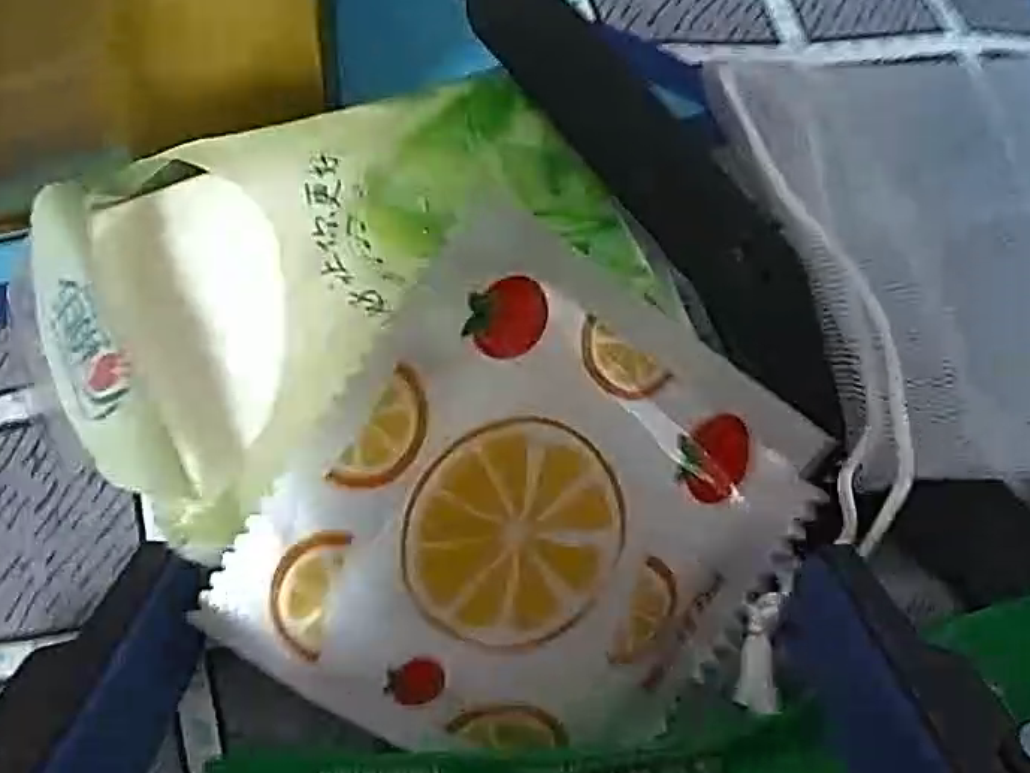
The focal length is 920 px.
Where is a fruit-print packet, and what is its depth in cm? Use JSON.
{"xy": [541, 507], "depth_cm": 10.9}
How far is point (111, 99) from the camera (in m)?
0.117
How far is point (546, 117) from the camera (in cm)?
13.0
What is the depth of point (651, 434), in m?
0.113
